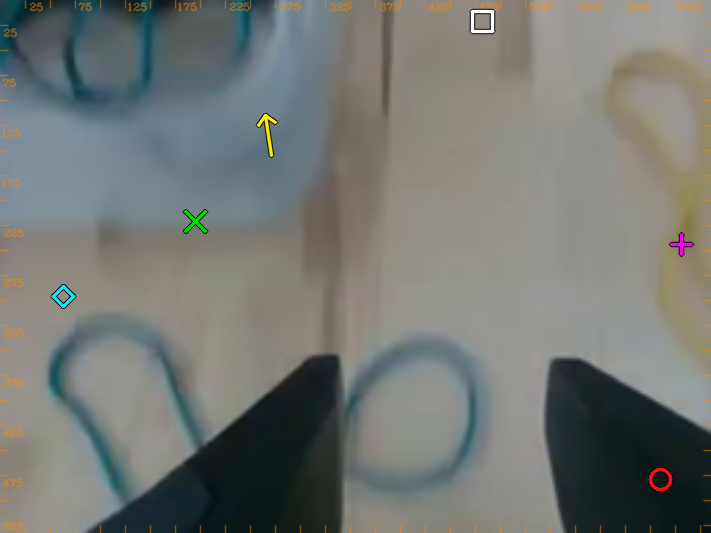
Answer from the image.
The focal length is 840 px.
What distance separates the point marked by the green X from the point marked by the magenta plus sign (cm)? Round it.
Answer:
About 14 cm
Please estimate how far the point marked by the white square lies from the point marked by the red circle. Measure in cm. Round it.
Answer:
About 21 cm
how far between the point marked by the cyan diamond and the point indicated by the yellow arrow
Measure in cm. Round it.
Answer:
About 8 cm
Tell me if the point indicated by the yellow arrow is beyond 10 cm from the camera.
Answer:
Yes
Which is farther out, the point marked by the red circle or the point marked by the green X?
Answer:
The point marked by the green X
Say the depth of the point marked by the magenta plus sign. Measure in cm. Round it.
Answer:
About 23 cm
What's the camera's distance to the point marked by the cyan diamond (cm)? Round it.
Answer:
About 25 cm
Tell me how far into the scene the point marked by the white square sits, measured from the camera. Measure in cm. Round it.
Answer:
About 26 cm
